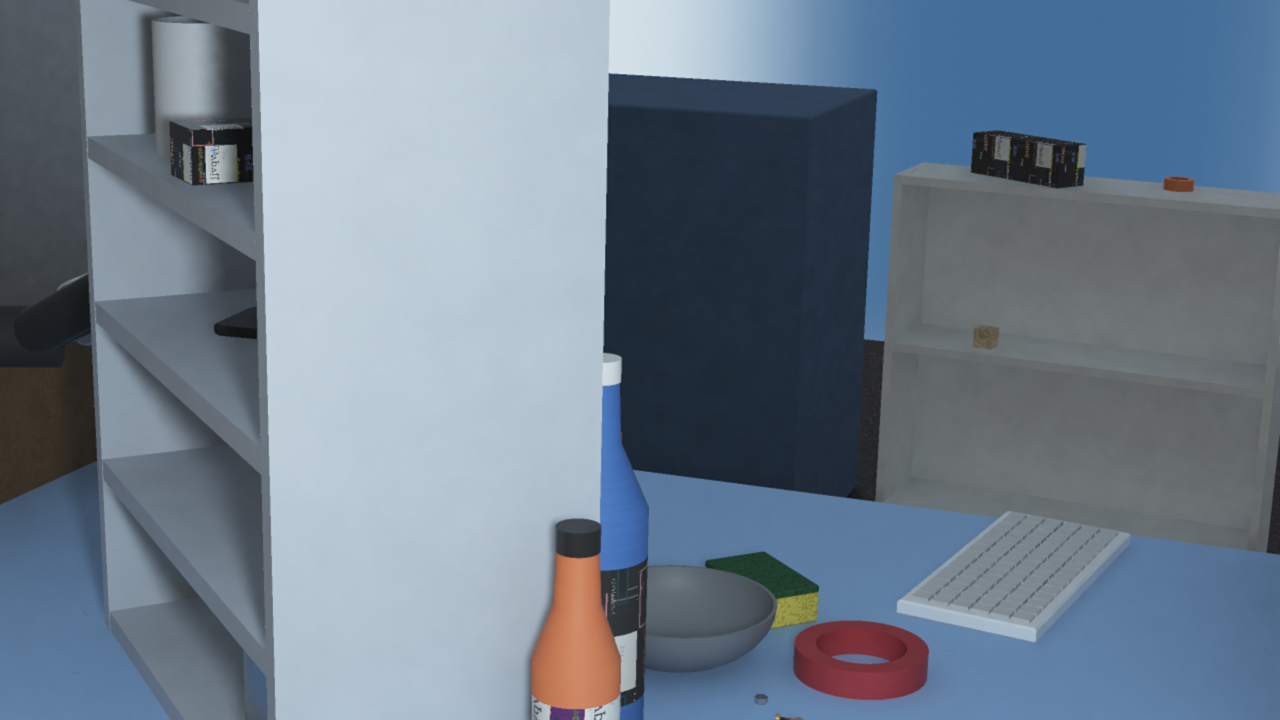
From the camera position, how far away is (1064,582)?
70.08 inches

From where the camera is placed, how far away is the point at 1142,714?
1.541 m

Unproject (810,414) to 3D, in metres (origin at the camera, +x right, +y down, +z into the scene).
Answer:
(0.364, 0.116, 4.090)

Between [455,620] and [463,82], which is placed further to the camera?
[455,620]

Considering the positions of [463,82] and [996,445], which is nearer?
[463,82]

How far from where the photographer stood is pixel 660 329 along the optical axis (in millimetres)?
4040

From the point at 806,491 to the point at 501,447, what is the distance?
291.5 centimetres

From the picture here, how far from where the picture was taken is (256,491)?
154.8 centimetres

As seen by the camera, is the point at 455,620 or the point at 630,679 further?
the point at 630,679

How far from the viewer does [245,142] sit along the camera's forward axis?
52.79 inches

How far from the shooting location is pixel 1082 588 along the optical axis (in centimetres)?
179.3

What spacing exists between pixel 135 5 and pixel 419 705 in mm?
639

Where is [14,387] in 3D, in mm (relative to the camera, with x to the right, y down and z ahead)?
(-644, 28, 1975)

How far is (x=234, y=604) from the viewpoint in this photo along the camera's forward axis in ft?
4.301

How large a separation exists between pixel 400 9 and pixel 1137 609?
37.88 inches

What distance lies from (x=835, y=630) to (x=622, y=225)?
2.444 m

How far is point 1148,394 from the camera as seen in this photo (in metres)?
3.423
